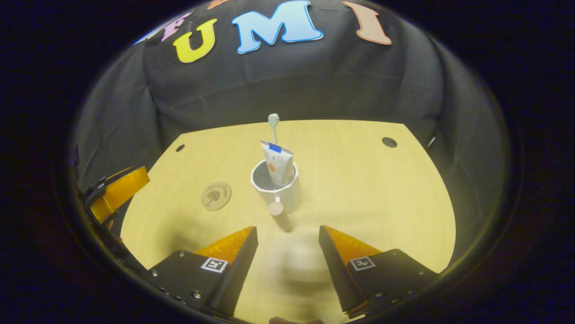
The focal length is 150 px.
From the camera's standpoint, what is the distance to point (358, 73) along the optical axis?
0.361 meters

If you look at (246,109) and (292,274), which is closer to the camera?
(292,274)

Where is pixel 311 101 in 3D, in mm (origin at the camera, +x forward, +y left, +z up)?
(488, -84, 274)

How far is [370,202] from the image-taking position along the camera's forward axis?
0.815 ft

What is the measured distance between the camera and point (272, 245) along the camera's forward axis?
0.724ft

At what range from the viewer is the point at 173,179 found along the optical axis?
375 mm

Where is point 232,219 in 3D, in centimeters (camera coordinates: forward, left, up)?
(26.7, 11.5, -12.4)

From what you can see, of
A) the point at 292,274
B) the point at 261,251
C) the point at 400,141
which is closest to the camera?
the point at 292,274

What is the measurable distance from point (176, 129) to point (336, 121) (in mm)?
968

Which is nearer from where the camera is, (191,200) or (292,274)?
(292,274)

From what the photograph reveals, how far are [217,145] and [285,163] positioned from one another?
0.416 m

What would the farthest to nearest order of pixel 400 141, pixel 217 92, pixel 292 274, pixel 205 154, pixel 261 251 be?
pixel 217 92, pixel 205 154, pixel 400 141, pixel 261 251, pixel 292 274

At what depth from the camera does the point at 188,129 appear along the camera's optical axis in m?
0.715

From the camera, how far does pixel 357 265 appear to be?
0.201 ft

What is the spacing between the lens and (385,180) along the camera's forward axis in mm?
277

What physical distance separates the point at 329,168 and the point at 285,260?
0.794 feet

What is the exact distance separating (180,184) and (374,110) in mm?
747

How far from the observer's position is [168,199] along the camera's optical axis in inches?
12.45

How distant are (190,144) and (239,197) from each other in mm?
432

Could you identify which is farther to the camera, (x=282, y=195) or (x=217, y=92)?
(x=217, y=92)

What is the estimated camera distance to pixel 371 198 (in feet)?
0.838

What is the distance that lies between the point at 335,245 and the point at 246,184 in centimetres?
27.3

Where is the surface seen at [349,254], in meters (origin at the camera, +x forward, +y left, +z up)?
(0.082, -0.045, -0.074)
